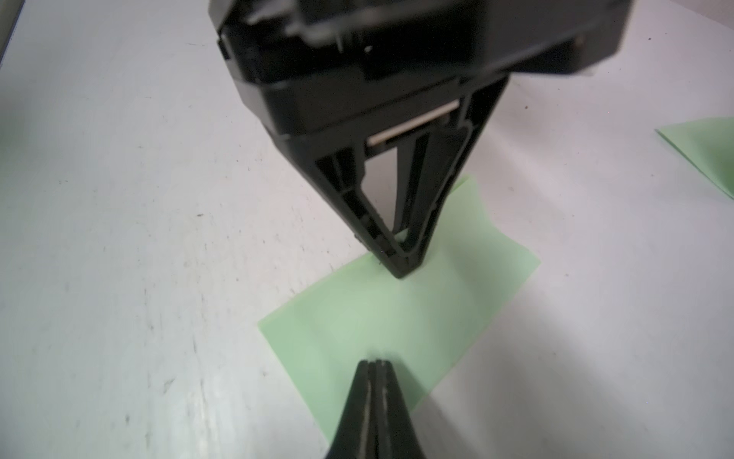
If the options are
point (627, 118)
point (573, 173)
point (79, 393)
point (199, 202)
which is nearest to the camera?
point (79, 393)

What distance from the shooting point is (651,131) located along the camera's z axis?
0.590 ft

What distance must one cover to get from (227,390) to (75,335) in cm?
6.2

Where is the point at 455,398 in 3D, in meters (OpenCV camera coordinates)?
(0.031, 0.057, 0.092)

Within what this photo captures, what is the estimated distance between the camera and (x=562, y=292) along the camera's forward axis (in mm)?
117

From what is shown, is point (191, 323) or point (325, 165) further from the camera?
point (191, 323)

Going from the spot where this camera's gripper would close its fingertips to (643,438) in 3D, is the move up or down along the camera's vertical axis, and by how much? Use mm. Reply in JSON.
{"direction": "down", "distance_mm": 20}

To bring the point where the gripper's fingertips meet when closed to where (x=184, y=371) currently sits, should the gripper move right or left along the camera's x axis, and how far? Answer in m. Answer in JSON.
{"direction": "left", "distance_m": 0.068}

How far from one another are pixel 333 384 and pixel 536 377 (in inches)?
3.08

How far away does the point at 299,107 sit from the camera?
54 mm

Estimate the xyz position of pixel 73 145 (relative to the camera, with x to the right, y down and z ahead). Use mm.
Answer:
(-160, -41, 138)

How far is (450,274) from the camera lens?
0.116m

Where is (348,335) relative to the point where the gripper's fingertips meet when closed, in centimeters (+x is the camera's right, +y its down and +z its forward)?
(-0.9, -1.2, 0.5)

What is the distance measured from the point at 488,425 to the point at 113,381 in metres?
0.133

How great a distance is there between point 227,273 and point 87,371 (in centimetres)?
5.3

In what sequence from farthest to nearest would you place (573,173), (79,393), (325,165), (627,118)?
(627,118) > (573,173) > (79,393) > (325,165)

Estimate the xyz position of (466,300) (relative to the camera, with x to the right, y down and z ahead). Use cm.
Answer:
(4.2, 2.9, 11.1)

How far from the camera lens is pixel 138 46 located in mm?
186

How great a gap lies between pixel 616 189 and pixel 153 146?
0.264 meters

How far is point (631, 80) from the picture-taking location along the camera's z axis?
21.1 cm

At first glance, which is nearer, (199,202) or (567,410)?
(567,410)

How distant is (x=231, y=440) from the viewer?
8.5 cm

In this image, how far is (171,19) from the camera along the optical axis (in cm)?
20.7

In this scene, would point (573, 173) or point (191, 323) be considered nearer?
point (191, 323)

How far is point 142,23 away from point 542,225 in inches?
12.39

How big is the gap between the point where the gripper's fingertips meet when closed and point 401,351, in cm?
1.4

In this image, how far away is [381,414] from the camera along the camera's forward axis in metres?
0.066
